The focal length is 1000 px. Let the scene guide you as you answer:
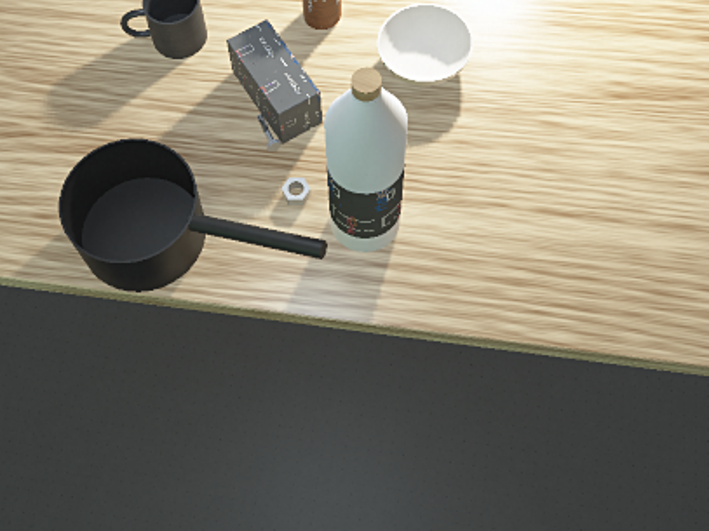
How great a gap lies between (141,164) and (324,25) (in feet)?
1.076

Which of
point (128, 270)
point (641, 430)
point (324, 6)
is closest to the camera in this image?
point (128, 270)

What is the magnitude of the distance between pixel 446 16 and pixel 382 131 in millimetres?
396

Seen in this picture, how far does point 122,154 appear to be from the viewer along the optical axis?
124.5cm

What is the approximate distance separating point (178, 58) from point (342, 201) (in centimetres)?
38.9

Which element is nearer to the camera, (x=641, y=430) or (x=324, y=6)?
(x=324, y=6)

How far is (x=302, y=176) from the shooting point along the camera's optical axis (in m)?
1.306

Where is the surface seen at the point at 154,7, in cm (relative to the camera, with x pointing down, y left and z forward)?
(-35.8, 27.7, 137.0)

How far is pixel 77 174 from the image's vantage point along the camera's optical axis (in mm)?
1217

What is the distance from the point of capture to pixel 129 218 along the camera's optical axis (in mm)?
1279

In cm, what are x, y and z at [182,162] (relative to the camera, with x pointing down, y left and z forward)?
(-12.6, 21.1, 121.6)

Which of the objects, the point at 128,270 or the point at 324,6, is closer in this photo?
the point at 128,270

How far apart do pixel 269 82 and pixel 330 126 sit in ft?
0.836

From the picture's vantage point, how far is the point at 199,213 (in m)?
1.212

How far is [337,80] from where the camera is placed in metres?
1.366

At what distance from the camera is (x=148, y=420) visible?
6.958ft

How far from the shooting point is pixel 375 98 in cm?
100.4
